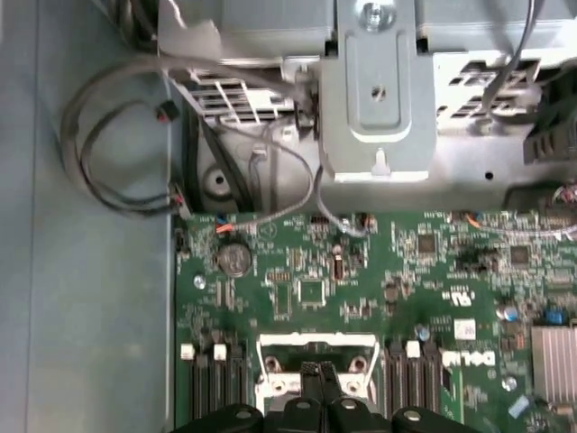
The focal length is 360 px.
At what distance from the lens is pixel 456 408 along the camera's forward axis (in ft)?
0.638

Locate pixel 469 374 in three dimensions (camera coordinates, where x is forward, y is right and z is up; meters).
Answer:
(0.222, 0.113, -0.097)

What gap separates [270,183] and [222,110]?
6.0 cm

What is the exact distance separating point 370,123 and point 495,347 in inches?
6.70

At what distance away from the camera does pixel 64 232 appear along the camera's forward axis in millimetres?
130

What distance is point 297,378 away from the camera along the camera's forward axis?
0.213 meters

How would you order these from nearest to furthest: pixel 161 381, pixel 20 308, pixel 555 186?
pixel 20 308
pixel 161 381
pixel 555 186

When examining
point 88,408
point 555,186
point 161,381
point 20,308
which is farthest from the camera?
point 555,186

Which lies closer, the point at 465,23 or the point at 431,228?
the point at 465,23

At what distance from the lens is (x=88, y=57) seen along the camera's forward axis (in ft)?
0.480

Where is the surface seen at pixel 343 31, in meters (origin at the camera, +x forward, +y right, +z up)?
(0.155, 0.024, 0.083)

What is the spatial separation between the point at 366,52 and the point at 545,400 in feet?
0.743

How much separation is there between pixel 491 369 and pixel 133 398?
8.30 inches

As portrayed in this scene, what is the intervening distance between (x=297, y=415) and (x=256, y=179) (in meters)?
0.174

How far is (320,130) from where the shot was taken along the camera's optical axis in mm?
156

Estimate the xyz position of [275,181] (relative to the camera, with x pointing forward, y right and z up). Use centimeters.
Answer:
(25.0, -0.9, 2.7)

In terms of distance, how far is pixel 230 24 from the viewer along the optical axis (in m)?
0.151

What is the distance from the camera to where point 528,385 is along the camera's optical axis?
22.0cm

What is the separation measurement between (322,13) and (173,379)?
22.6 cm

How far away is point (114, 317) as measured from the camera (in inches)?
6.47

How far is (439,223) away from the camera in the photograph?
0.748 feet

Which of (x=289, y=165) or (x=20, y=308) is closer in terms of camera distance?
(x=20, y=308)

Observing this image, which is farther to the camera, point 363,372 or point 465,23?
point 363,372
